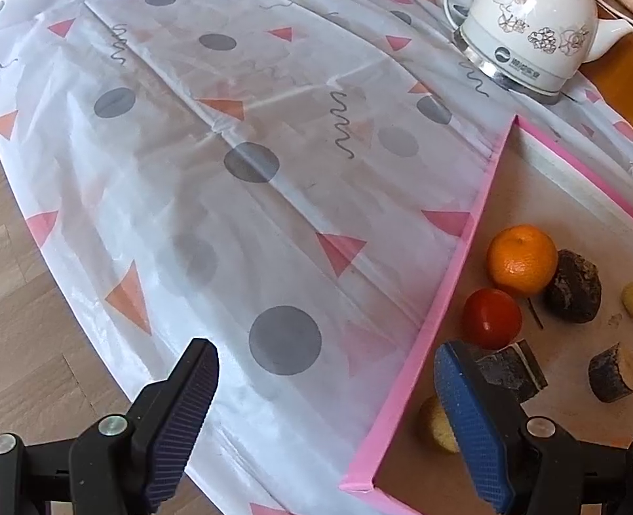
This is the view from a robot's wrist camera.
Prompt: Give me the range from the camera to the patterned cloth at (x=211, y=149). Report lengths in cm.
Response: Estimated at 21.4 centimeters.

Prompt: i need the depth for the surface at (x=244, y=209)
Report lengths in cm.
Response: It's 19.8 centimeters away.

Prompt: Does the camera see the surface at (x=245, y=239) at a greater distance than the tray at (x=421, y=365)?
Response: yes

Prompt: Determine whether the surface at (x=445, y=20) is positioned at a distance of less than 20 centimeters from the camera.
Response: no

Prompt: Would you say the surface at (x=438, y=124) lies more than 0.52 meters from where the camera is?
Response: no

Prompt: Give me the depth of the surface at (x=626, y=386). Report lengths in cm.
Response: It's 17.1 centimeters away.

